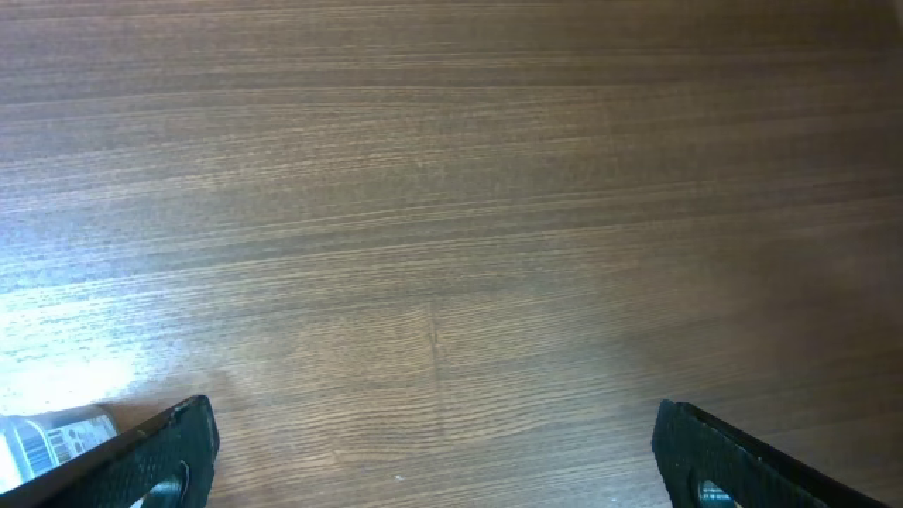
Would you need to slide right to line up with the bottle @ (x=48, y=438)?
Nope
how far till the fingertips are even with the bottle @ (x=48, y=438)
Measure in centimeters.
9.6 cm
